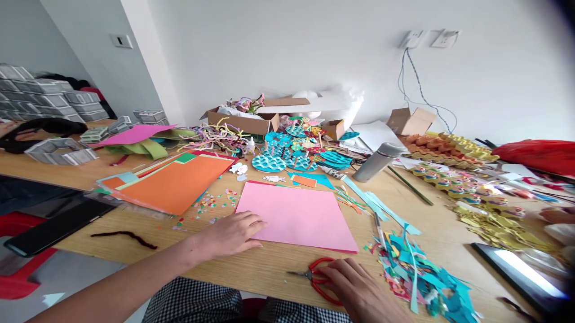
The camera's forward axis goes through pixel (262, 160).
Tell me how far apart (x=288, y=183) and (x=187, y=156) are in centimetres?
43.1

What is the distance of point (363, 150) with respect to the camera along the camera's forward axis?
797 millimetres

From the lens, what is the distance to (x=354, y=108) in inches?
35.90

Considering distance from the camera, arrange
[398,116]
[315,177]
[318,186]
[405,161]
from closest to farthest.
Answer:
[318,186]
[315,177]
[405,161]
[398,116]

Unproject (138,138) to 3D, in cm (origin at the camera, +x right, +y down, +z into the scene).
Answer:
(-43.6, -10.3, 49.4)

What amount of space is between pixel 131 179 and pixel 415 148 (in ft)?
4.356

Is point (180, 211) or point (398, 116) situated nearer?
point (180, 211)

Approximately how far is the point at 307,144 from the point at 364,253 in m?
0.499

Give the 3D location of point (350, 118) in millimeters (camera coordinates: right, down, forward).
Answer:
(601, -383, 963)

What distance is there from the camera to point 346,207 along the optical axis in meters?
0.427

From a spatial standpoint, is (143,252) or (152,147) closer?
(143,252)

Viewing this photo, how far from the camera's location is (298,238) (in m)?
0.327

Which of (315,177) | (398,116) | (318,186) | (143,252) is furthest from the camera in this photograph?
(398,116)

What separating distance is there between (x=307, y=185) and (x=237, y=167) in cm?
27.4

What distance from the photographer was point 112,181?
16.89 inches

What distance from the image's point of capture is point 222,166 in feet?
1.753

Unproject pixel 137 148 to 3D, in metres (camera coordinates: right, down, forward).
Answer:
(-0.442, -0.056, 0.496)

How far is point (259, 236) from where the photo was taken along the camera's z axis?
322mm

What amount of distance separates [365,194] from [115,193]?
29.39 inches

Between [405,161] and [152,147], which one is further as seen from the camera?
[405,161]

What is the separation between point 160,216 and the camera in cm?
34.7

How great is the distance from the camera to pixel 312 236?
0.332 m

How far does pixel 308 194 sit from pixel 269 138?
0.357 meters
